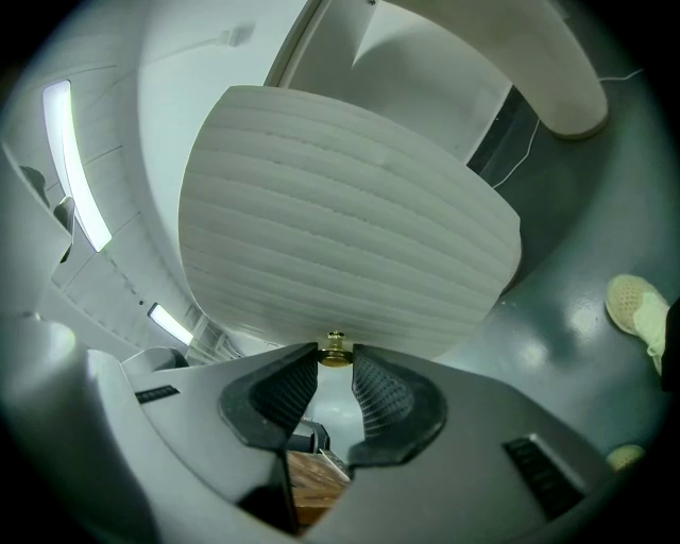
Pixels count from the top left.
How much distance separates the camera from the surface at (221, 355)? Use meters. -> Approx. 3.421 m.
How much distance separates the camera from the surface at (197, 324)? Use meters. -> Approx. 2.363 m.
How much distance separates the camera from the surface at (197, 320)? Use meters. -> Approx. 2.415 m.
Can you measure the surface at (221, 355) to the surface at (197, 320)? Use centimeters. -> Approx. 172.2 cm.
